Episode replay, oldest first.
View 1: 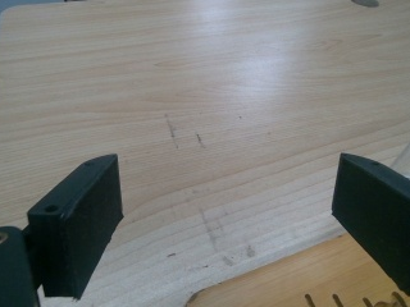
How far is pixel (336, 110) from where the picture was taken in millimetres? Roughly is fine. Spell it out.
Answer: two hundred seventy-nine millimetres
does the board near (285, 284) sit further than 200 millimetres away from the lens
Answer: nope
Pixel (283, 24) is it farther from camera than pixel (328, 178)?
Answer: yep
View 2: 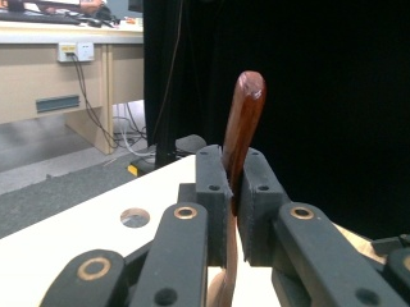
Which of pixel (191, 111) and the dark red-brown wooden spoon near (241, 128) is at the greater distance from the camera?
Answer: pixel (191, 111)
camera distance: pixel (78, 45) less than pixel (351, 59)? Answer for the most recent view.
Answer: nope
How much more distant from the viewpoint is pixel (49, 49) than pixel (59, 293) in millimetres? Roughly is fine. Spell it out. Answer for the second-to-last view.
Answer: two hundred thirty-eight millimetres
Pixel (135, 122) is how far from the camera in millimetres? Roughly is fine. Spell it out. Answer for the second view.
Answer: one thousand eight hundred seventy-three millimetres
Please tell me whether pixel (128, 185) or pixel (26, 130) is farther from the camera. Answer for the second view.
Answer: pixel (26, 130)
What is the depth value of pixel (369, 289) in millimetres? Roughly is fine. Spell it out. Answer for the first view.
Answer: one hundred sixty-one millimetres
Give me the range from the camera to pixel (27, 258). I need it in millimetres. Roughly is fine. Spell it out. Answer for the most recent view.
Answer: three hundred fifty millimetres
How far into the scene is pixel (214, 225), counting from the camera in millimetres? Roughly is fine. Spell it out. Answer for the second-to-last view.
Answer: one hundred ninety millimetres
